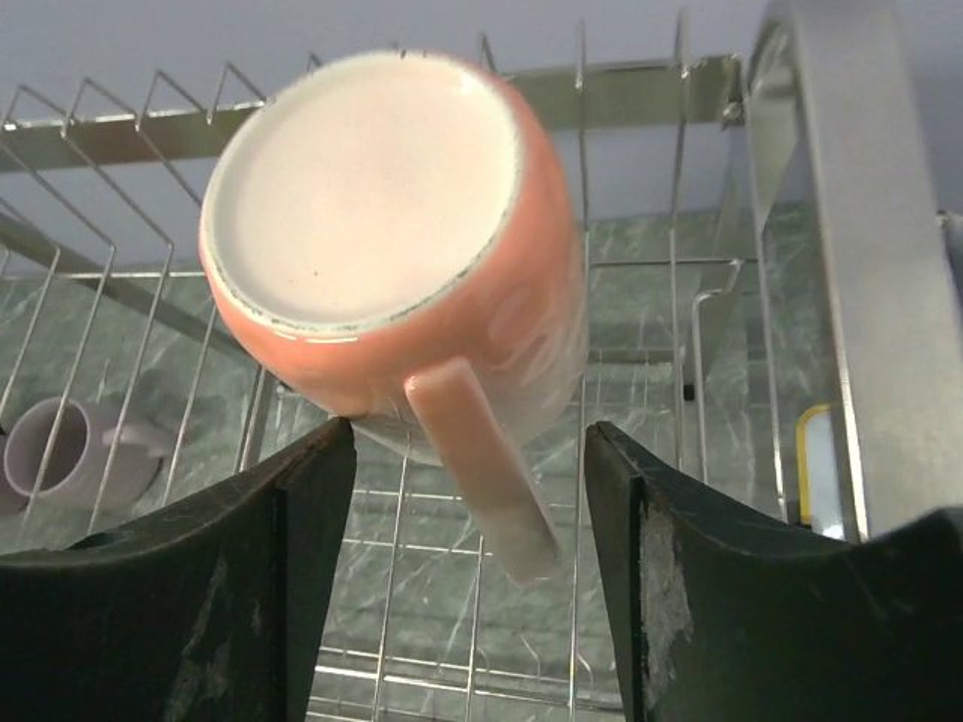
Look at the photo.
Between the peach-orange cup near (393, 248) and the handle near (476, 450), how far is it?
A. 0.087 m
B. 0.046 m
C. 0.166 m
B

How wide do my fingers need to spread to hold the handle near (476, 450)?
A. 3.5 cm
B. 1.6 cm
B

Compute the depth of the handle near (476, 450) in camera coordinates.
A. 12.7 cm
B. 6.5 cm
A

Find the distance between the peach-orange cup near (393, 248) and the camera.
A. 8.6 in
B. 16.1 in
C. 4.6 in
C

